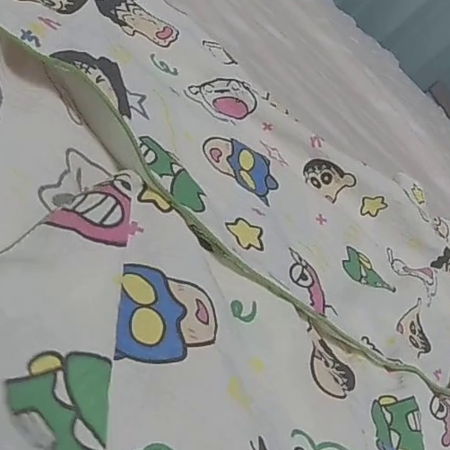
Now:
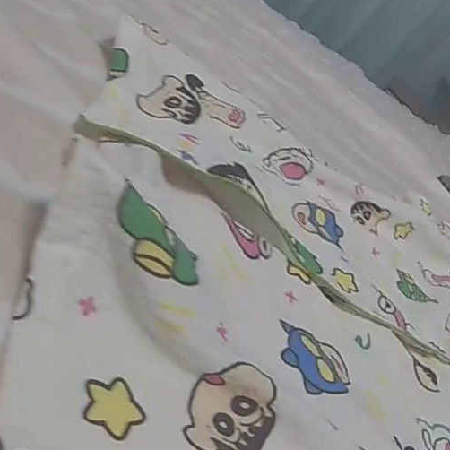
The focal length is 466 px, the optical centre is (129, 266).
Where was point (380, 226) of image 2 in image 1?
[341, 194]
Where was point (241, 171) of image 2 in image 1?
[100, 64]
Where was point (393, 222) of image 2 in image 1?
[361, 193]
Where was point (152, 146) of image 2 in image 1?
out of view
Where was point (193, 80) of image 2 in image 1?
out of view
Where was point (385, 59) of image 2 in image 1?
[427, 58]
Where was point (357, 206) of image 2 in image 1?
[313, 165]
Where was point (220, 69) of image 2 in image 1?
out of view
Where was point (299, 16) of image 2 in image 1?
out of view
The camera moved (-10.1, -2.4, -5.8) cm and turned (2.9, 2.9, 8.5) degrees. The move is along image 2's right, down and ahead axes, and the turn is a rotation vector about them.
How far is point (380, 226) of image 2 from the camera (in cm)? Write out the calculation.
In image 1: (341, 194)
Lens distortion: too large to triangulate
Estimated depth ≈ 42.0 cm
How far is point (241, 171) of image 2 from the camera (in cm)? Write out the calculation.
In image 1: (100, 64)
Lens distortion: too large to triangulate
Estimated depth ≈ 27.1 cm
